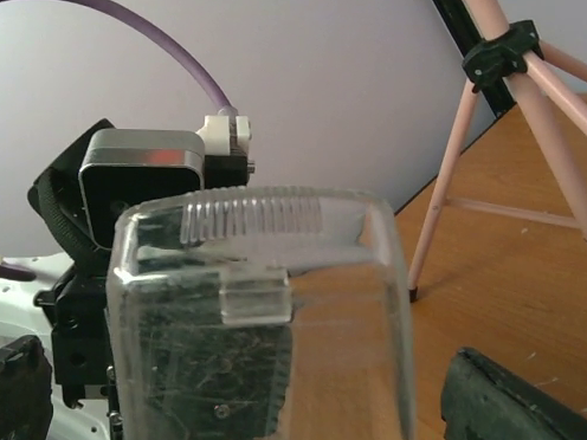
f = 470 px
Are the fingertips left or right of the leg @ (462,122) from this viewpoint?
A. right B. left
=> B. left
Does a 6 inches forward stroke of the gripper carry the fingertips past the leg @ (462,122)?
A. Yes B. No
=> B. No
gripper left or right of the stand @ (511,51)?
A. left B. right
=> A. left
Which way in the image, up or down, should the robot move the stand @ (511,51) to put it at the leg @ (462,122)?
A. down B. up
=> A. down
